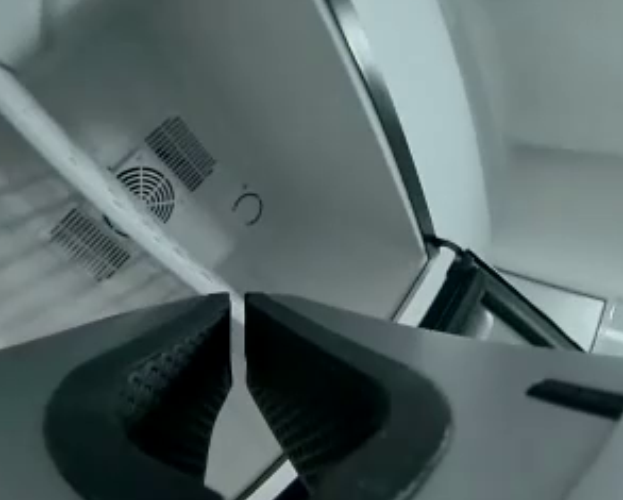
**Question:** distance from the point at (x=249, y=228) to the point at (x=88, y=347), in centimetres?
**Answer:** approx. 38.1cm

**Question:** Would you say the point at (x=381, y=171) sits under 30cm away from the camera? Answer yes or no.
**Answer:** yes

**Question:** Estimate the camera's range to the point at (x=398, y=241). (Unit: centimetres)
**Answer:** approx. 35.5cm

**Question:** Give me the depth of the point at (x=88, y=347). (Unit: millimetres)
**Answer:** approx. 68mm

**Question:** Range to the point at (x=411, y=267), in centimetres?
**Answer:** approx. 35.5cm

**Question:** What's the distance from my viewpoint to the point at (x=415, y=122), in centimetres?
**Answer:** approx. 166.9cm

